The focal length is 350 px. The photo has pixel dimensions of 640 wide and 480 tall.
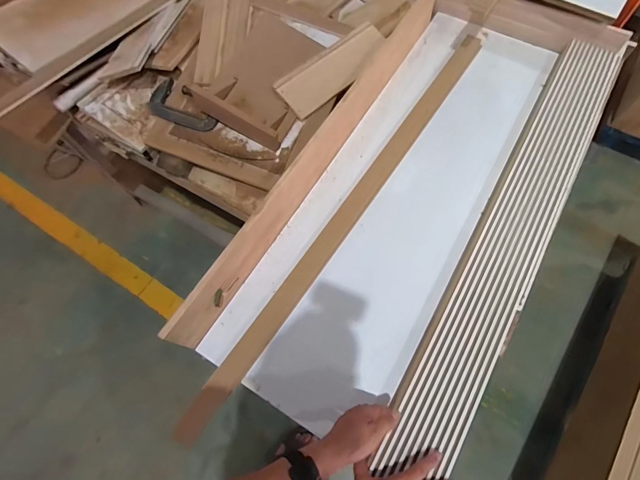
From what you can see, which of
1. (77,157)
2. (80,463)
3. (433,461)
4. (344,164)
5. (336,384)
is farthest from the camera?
(77,157)

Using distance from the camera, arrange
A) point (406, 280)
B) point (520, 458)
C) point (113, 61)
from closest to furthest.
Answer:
point (406, 280)
point (113, 61)
point (520, 458)

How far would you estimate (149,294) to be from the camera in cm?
179.7

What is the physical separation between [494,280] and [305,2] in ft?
3.151

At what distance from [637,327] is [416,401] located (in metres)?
1.130

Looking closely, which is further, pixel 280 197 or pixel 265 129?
pixel 265 129

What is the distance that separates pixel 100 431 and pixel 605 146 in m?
2.914

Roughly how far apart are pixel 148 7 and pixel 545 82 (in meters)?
1.200

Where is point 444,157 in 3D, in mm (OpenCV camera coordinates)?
(326, -217, 919)

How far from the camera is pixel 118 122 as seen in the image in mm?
963

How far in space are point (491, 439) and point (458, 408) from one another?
1.070 meters

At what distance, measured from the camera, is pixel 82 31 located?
120.9 centimetres

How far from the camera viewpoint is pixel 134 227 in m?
2.045

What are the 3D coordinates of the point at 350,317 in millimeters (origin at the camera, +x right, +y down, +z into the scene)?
(66, 170, 769)

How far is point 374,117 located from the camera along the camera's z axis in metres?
0.969

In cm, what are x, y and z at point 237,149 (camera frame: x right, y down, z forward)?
(-20.7, -23.0, 90.3)

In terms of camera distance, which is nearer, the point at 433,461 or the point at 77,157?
the point at 433,461

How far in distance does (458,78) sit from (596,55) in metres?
0.381

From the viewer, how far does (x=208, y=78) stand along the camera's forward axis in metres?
0.938

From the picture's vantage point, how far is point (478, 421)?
1516mm

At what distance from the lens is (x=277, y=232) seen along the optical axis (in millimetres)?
819

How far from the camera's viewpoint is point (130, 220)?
2.077 meters
